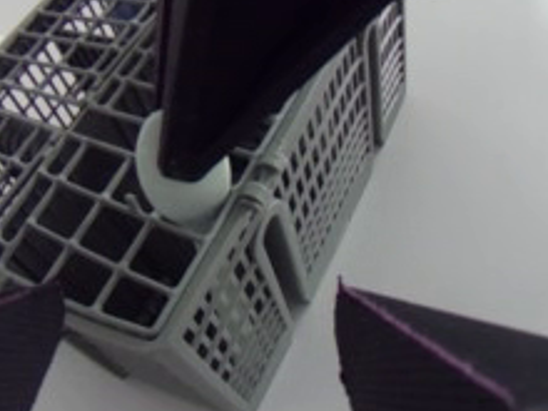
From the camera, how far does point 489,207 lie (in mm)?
276

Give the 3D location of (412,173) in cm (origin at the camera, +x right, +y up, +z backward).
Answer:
(7.4, 1.6, -29.6)

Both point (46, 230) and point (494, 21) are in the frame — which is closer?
point (46, 230)

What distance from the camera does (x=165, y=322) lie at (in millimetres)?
141

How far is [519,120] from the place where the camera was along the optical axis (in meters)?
0.301

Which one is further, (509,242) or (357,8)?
(509,242)

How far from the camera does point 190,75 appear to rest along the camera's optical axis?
117 millimetres

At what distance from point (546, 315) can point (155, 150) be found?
0.198 m

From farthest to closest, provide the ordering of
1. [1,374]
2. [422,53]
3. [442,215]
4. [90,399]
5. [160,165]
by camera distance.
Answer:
[422,53]
[442,215]
[90,399]
[160,165]
[1,374]

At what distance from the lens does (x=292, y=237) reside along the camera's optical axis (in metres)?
0.206

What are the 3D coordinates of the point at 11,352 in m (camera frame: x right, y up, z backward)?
(-0.042, -0.025, -0.083)

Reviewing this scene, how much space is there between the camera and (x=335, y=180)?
24.2cm

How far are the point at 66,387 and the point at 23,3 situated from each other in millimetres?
371

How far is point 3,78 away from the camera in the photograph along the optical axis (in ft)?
0.691

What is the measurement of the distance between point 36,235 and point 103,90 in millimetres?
58

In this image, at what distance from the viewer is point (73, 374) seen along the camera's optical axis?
10.41 inches

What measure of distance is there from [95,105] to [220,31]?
3.63 inches
